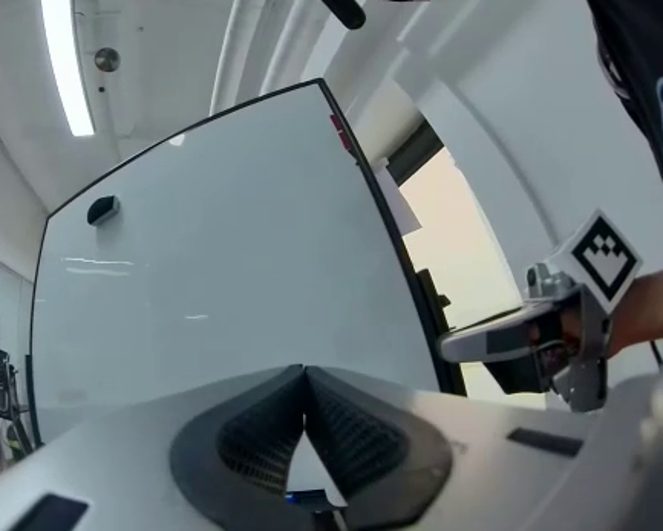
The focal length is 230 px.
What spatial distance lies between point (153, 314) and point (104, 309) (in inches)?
7.28

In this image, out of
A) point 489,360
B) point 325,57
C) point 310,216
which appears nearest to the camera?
point 489,360

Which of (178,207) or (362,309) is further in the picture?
(178,207)

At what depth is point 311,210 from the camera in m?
0.429

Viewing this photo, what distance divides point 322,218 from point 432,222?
726 millimetres

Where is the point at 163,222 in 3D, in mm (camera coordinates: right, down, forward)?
(-399, -100, 458)

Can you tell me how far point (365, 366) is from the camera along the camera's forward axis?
353 mm

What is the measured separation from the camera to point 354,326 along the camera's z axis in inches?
14.60

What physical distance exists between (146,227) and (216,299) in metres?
0.294

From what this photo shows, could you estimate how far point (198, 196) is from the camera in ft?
1.526

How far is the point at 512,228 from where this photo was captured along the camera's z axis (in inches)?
17.95

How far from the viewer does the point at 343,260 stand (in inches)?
15.74

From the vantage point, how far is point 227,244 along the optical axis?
42.8 centimetres

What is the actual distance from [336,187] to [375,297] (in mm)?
223

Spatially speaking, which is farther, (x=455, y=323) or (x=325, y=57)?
(x=455, y=323)

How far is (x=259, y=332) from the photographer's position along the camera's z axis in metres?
0.380

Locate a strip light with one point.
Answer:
(66,58)

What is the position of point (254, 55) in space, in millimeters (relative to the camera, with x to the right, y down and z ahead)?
(-282, -836, 679)
